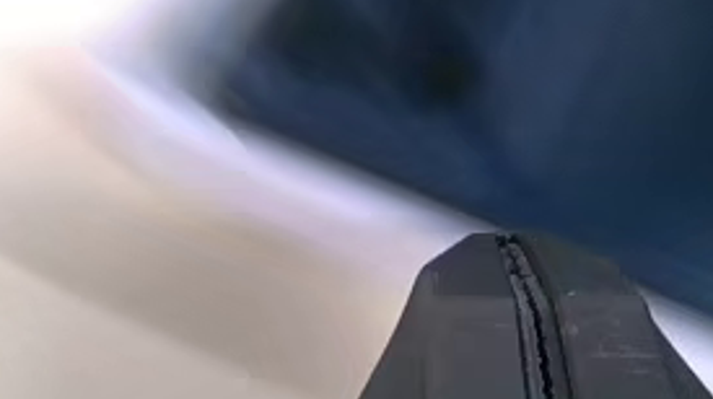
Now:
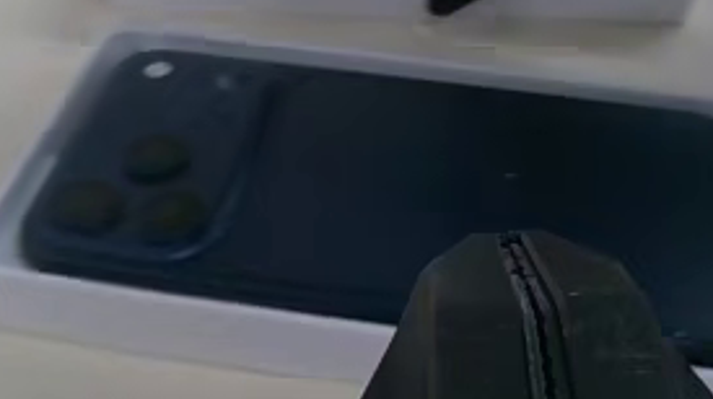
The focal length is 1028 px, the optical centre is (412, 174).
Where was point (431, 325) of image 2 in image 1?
on the gripper
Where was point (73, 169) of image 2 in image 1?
out of view
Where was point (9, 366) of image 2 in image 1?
[155, 270]
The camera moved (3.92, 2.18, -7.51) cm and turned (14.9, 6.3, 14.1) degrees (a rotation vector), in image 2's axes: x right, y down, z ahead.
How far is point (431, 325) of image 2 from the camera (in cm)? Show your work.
Match in image 1: it moves with the camera, so can't triangulate
Estimated depth: about 7.4 cm
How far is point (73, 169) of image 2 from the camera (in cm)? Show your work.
Match in image 1: out of view, so can't triangulate
Estimated depth: about 22.9 cm
